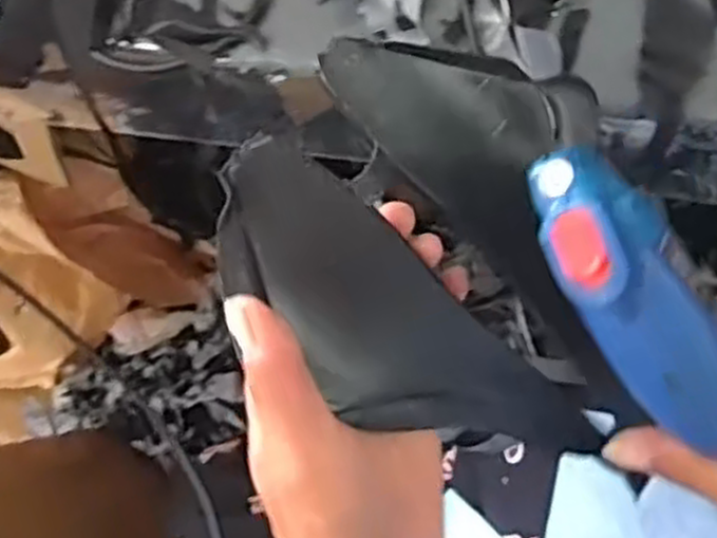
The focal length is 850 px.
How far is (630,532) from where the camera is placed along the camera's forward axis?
0.491 metres

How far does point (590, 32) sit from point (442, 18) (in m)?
0.080

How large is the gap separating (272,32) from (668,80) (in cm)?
20.8

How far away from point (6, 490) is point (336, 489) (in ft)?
2.344

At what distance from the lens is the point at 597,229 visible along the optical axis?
264 mm

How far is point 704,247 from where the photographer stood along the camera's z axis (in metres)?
1.062

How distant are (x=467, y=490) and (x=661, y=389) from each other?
32.0 centimetres

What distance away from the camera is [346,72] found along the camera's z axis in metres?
0.289

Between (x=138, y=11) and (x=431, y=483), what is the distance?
0.944 ft

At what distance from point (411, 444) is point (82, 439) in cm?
91.6

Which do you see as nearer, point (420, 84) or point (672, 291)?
point (672, 291)

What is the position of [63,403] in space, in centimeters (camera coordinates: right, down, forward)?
(-41.0, 18.5, 127.9)

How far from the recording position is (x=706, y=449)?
0.302 meters

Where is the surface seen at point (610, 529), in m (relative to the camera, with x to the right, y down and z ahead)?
(0.149, 0.152, 0.498)

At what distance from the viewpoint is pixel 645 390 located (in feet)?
0.962

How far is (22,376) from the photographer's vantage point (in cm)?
127.0

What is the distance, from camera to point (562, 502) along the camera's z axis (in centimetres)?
51.9

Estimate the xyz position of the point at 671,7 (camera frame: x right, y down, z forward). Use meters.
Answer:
(0.165, -0.137, 0.422)

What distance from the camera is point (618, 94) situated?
1.407 ft
